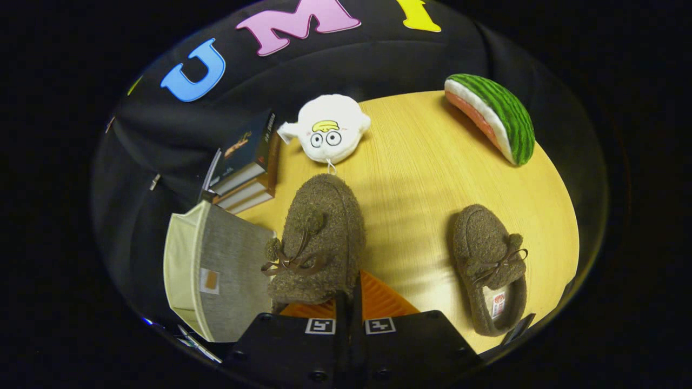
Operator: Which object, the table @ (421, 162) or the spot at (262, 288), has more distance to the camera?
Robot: Farther: the table @ (421, 162)
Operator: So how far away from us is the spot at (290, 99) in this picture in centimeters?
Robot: The spot at (290, 99) sits about 53.6 cm away.
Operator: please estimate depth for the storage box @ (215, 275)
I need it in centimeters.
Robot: That's 17.1 cm.
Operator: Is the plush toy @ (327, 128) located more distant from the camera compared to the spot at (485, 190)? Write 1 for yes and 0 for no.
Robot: 1
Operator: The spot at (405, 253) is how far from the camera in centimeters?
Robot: Maybe 24.6 cm.
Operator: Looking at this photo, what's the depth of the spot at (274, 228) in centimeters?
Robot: Approximately 35.6 cm.
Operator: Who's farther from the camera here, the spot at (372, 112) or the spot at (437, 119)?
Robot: That's the spot at (372, 112).
